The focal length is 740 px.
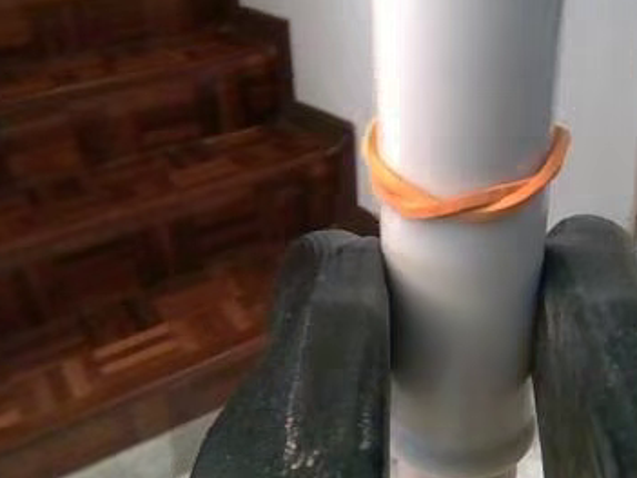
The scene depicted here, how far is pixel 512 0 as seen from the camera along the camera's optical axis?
0.222 ft

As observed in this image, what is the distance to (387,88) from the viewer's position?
0.076 metres

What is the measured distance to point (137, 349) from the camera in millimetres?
1123

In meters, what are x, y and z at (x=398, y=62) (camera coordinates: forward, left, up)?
(0.073, -0.008, 0.018)

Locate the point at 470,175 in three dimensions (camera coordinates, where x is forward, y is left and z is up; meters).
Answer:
(0.075, -0.016, 0.007)

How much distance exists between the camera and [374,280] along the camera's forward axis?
0.086m

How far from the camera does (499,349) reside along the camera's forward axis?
0.088 m

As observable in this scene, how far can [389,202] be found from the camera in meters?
0.081

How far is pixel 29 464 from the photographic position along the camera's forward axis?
3.291 feet

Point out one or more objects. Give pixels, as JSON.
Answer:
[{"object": "orange rubber band", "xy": [463, 206]}]

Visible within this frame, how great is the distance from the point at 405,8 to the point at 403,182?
0.018 metres

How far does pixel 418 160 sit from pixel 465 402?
0.032 meters

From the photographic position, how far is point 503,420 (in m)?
0.096

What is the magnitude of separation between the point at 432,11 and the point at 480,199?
0.020 meters

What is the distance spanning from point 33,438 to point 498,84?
103.3 centimetres
